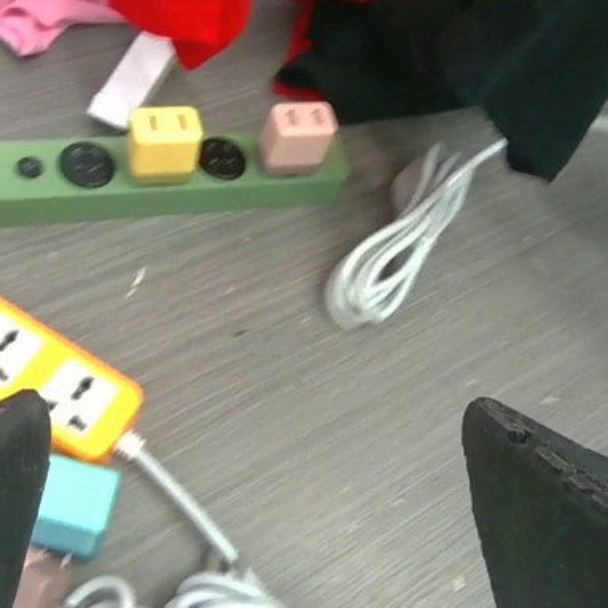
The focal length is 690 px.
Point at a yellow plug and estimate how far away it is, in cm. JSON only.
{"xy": [164, 136], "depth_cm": 40.5}
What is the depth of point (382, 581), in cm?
39.7
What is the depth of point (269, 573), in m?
0.383
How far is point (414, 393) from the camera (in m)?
0.456
